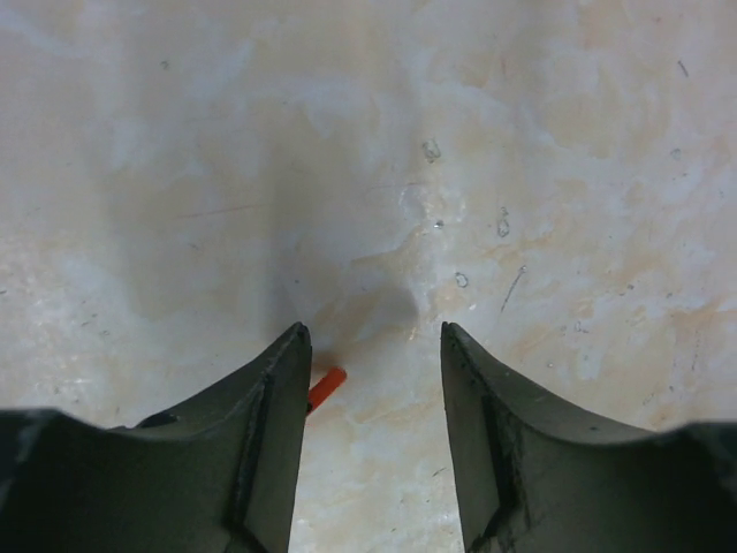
The camera sees the spot at (457,298) at a depth of 165 millimetres.
The spot at (209,248) lies at roughly 138 millimetres from the camera.
In camera coordinates, the spot at (188,63) has a depth of 125 millimetres.
The spot at (53,115) and the spot at (33,38) sit about 19 millimetres from each other.
Seen from the camera, of the spot at (572,300) and the spot at (53,115) the further one is the spot at (572,300).
The distance between the lens and the spot at (358,19) is 133 millimetres.
From the viewpoint of this photo, the spot at (33,38) is 114 millimetres away.
